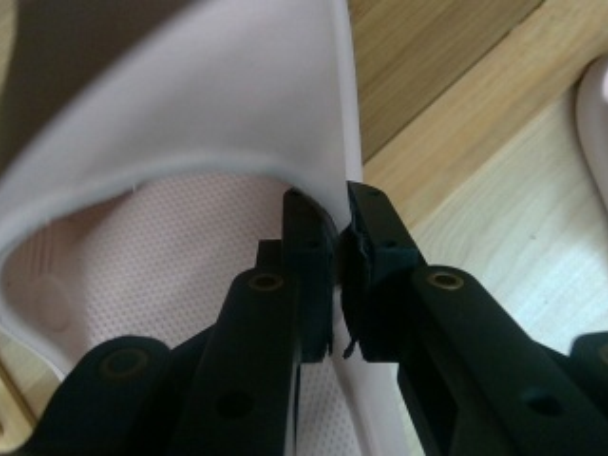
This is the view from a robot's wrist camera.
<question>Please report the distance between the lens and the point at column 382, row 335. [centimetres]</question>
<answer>9.0 centimetres from the camera.</answer>
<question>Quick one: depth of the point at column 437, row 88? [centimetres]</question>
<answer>I'd say 33.2 centimetres.</answer>
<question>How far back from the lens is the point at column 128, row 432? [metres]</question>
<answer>About 0.049 metres.</answer>
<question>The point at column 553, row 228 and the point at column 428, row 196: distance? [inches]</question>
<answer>Around 3.8 inches, point to point.</answer>
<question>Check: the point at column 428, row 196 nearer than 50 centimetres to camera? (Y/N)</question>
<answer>Y</answer>
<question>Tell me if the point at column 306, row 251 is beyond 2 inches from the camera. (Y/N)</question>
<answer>Y</answer>
